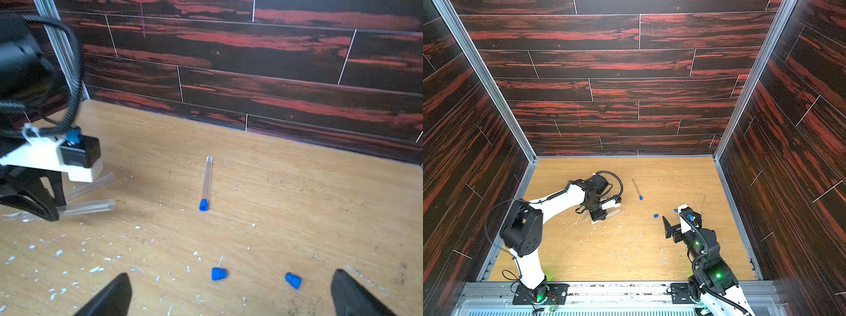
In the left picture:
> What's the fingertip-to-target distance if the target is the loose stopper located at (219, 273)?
217 millimetres
